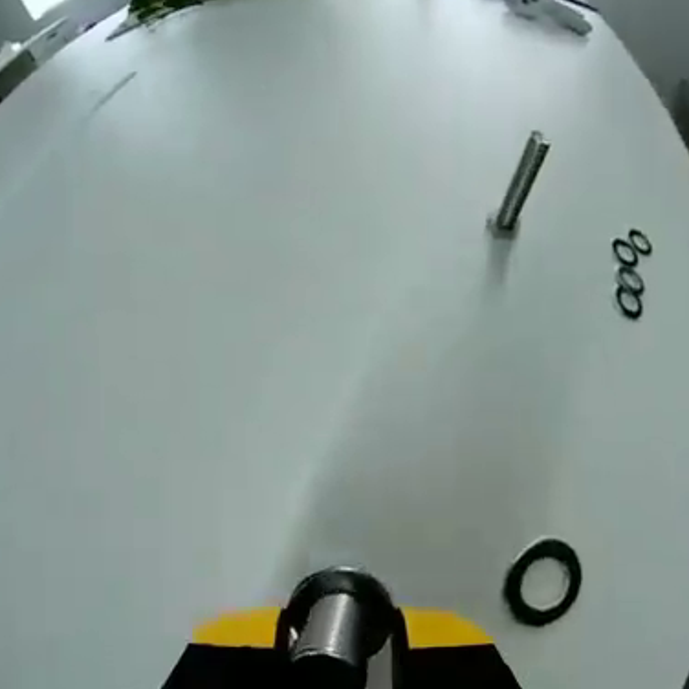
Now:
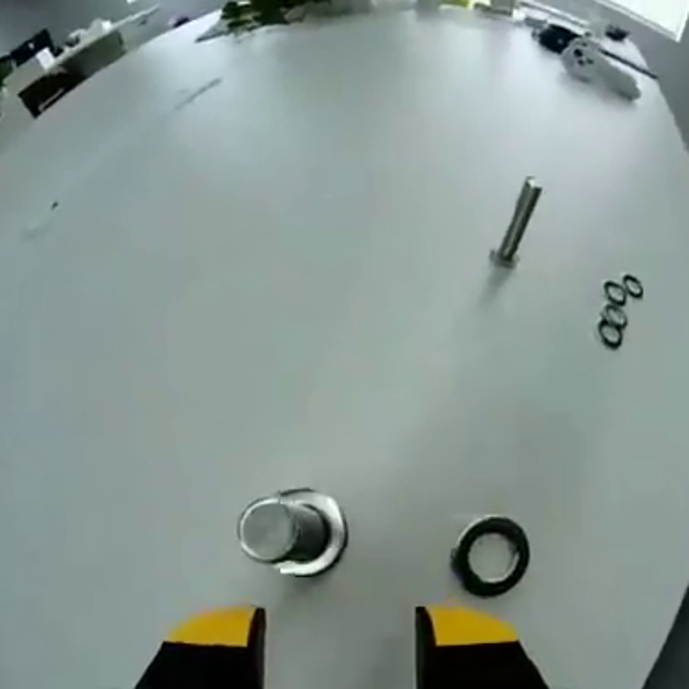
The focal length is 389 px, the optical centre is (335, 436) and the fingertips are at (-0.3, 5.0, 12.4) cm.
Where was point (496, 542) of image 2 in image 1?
[549, 566]
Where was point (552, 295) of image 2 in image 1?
[557, 263]
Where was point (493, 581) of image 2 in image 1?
[545, 609]
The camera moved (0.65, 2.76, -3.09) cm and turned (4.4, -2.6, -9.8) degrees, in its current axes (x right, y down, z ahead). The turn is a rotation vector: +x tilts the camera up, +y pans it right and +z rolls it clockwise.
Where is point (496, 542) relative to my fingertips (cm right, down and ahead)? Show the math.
In image 1: (549, 566)
Lens distortion: too large to triangulate
Estimated depth: about 15.7 cm
Right of the camera: about 7.1 cm
Down from the camera: about 4.7 cm
From the fingertips = (right, down, depth) - fingertips = (7.1, 4.7, 15.7) - (-0.3, 5.0, 12.4) = (7.4, -0.3, 3.3) cm
Between the fingers? no
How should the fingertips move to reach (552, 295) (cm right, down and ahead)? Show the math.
In image 1: (557, 263)
Lens distortion: too large to triangulate
Estimated depth: about 18.7 cm
Right of the camera: about 12.4 cm
Down from the camera: about -8.0 cm
From the fingertips = (right, down, depth) - fingertips = (12.4, -8.0, 18.7) - (-0.3, 5.0, 12.4) = (12.7, -13.0, 6.3) cm
Between the fingers? no
